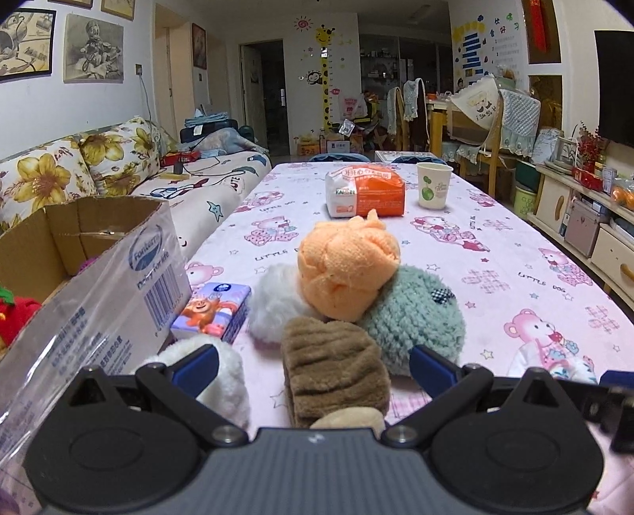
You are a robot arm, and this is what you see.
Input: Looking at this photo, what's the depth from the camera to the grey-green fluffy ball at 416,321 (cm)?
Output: 16.7cm
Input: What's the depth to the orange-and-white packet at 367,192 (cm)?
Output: 40.7cm
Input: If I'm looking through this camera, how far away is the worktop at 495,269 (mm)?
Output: 290mm
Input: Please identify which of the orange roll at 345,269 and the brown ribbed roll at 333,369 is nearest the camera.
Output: The brown ribbed roll
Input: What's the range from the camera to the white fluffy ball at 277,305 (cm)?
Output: 19.2cm
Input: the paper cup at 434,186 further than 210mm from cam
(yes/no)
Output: Yes
